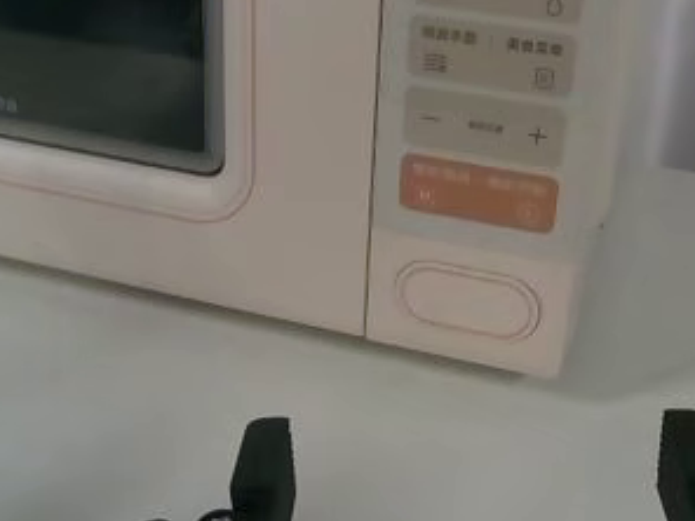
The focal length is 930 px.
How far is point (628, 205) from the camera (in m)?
0.539
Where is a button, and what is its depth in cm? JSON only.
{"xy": [463, 299], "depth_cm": 35.7}
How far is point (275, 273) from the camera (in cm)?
37.7
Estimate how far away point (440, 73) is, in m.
0.326
